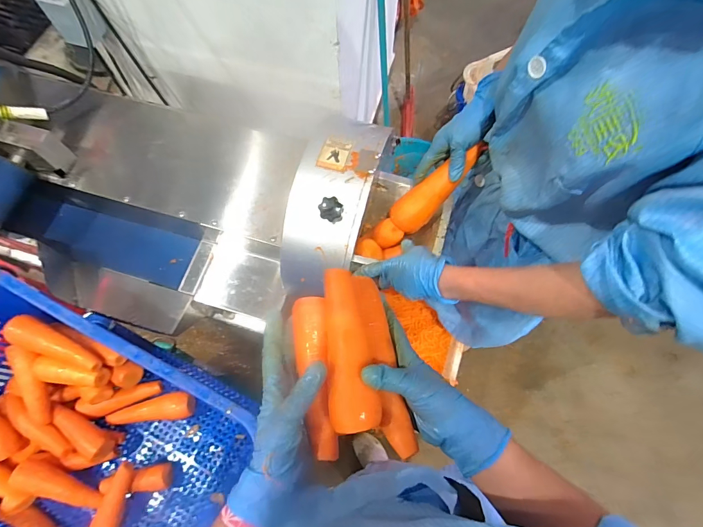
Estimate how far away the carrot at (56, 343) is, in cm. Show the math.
Edge pixels: (3, 327), (102, 364)
Real span ~ 18.7 cm
Span in the image = sqrt((102 - 3)**2 + (364 - 327)**2) = 106 px
Focal length ~ 360 px
Distance from the camera = focal length * real span / span in the image = 360 * 18.7 / 106 = 63.5 cm
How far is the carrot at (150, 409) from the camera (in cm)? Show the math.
Edge pixels: (105, 417), (194, 403)
Real span ~ 18.0 cm
Span in the image = sqrt((194 - 105)**2 + (417 - 403)**2) = 90 px
Distance from the camera = focal length * real span / span in the image = 360 * 18.0 / 90 = 72.0 cm
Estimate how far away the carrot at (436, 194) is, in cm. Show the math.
Edge pixels: (395, 225), (483, 146)
Real span ~ 19.4 cm
Span in the image = sqrt((483 - 395)**2 + (225 - 146)**2) = 118 px
Distance from the camera = focal length * real span / span in the image = 360 * 19.4 / 118 = 59.2 cm
